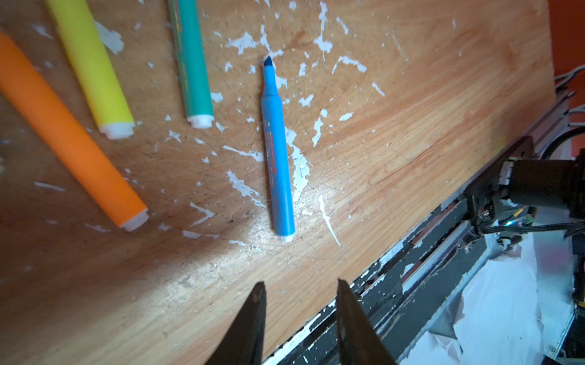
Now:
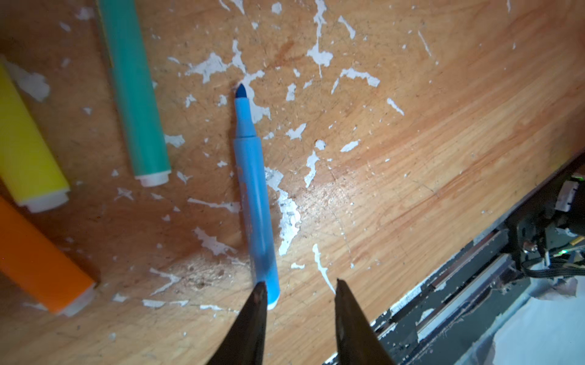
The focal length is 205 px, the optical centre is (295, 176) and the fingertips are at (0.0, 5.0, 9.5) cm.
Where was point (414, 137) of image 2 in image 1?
[393, 115]
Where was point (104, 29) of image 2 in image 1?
[173, 4]
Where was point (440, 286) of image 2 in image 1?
[418, 244]
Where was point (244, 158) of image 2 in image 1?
[270, 112]
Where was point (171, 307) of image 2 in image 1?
[205, 240]
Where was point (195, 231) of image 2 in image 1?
[227, 174]
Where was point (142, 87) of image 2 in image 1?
[197, 46]
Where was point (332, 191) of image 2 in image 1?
[333, 151]
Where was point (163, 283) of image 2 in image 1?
[200, 216]
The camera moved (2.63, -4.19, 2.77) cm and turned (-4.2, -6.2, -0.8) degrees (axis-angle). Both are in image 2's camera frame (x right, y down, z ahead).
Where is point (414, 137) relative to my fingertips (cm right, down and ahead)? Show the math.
Same point in image 1: (393, 115)
Lens distortion: small
Without the rotation = (393, 115) rotated by (4.2, 6.2, 0.8) degrees = (426, 96)
Disparity in y = 96 - 137 = -41 px
Pixels from centre = 96 - 176 = -80 px
Depth = (focal length * move down - pixels from centre * move ahead) / disparity = (205 * (-4.19) - (-80) * 2.77) / (-41) = (-858.95 - (-221.6)) / (-41) = -637.35 / (-41) = 15.5 cm
Right of the camera ~ 8.9 cm
Down from the camera ~ -2.8 cm
From the fingertips = (right, down, depth) - fingertips = (8.9, -2.8, 15.5) - (0.0, 5.0, 9.5) = (8.9, -7.8, 6.0) cm
Between the fingers? no
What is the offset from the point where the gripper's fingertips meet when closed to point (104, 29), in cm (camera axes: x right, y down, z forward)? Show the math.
Same point in image 1: (173, 4)
Lens distortion: small
Without the rotation = (173, 4) rotated by (4.2, 6.2, 0.8) degrees = (197, -14)
Disparity in x = 197 - 104 = 93 px
Pixels from centre = 197 - 295 = -98 px
Depth = (focal length * move right - pixels from centre * move ahead) / disparity = (205 * 2.63 - (-98) * 2.77) / 93 = (539.15 - (-271.46)) / 93 = 810.61 / 93 = 8.7 cm
Right of the camera ~ -8.2 cm
Down from the camera ~ -5.9 cm
From the fingertips = (right, down, depth) - fingertips = (-8.2, -5.9, 8.7) - (0.0, 5.0, 9.5) = (-8.2, -10.9, -0.8) cm
Between the fingers? no
